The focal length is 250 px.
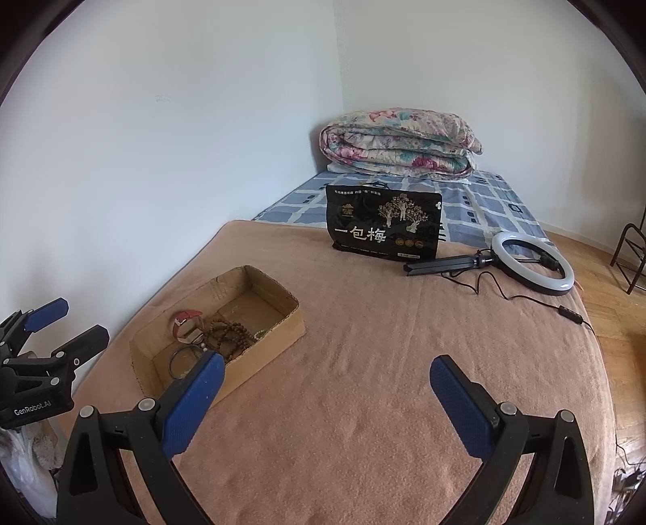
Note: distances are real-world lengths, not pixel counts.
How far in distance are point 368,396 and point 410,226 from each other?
32.0cm

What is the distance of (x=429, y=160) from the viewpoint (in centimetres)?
94.2

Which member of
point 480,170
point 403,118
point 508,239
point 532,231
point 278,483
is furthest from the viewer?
point 480,170

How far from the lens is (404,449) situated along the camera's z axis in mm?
226

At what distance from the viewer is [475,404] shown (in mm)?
69

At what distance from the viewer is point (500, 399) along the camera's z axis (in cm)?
24.5

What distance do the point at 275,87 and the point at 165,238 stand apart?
0.694 m

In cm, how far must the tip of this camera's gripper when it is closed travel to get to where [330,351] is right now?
23.1

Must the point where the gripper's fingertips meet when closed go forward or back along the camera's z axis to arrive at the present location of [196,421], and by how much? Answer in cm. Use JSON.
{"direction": "back", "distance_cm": 5.3}

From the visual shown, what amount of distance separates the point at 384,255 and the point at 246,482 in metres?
0.475

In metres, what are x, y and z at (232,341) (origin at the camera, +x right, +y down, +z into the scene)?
(-0.147, 0.096, 0.366)

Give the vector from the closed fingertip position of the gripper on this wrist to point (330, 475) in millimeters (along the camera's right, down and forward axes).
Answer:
(4, 178, 83)

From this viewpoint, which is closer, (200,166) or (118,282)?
(118,282)

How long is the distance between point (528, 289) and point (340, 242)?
1.423ft

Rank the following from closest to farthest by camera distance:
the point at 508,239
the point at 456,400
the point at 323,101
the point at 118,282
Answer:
1. the point at 456,400
2. the point at 118,282
3. the point at 508,239
4. the point at 323,101

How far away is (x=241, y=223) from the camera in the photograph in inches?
27.01

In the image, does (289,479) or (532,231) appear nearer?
(289,479)

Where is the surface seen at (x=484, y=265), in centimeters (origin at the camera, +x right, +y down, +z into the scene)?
(34.4, -3.3, 45.9)

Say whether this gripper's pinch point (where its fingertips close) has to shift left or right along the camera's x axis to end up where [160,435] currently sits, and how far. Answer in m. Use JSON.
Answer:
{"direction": "left", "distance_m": 0.054}

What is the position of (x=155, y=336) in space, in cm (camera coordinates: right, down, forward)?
(-29.2, 9.6, 34.4)

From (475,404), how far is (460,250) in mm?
526

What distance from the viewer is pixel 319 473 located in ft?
0.702

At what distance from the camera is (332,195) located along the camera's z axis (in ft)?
1.615

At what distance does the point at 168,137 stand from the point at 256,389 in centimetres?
58.0

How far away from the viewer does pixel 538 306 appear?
356 mm

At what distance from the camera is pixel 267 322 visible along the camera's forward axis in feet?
1.304

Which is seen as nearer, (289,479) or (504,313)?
(289,479)
